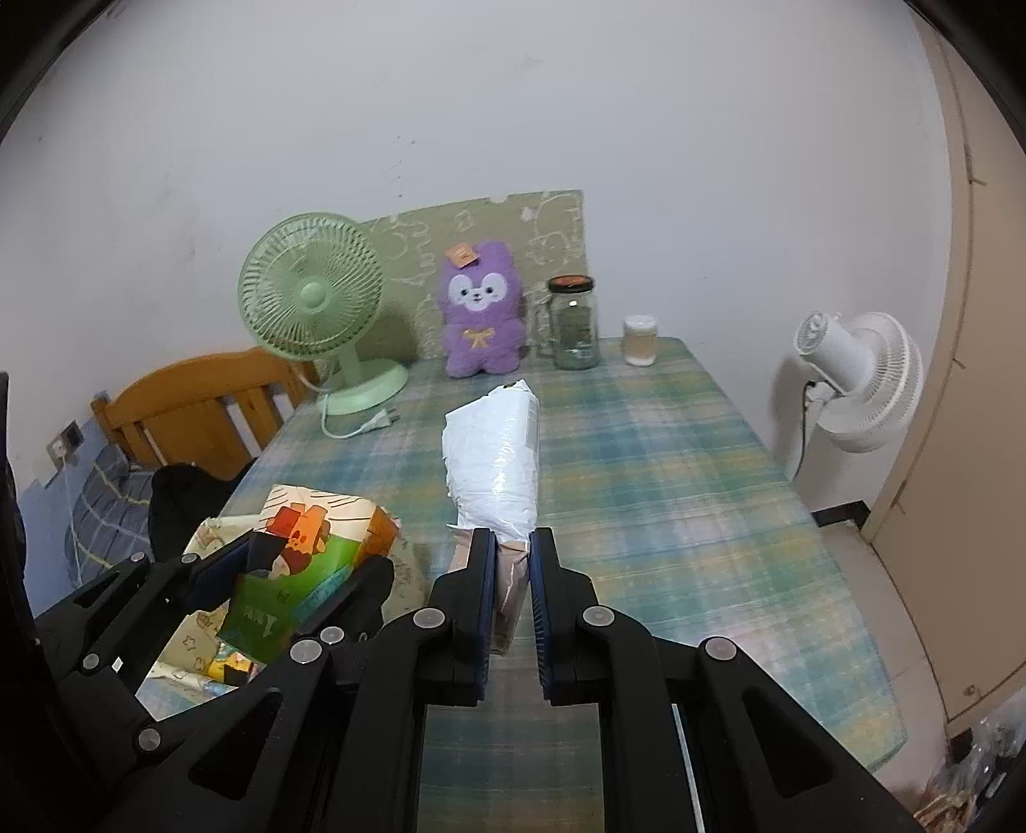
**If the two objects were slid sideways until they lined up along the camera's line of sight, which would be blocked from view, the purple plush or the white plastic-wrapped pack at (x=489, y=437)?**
the purple plush

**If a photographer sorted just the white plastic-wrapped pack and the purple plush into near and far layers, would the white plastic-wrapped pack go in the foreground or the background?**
the foreground

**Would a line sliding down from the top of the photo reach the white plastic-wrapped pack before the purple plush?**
no

